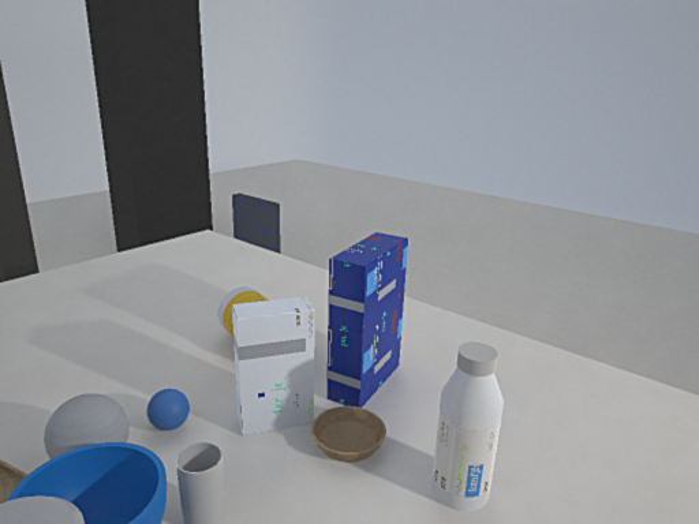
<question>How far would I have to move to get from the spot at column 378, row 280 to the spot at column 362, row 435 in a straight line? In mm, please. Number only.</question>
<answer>152</answer>
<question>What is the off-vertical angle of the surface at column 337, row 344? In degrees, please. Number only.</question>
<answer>0</answer>
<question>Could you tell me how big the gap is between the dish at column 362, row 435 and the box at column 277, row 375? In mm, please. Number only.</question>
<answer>9</answer>
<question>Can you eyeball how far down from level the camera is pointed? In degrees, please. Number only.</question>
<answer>21</answer>
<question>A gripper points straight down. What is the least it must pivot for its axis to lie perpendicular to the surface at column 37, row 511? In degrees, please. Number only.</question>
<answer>0</answer>
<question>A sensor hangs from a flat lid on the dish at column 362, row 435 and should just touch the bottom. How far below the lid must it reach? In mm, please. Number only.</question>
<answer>12</answer>
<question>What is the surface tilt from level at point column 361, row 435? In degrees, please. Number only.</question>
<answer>0</answer>
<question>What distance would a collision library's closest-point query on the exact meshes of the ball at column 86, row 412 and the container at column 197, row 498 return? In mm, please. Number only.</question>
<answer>77</answer>
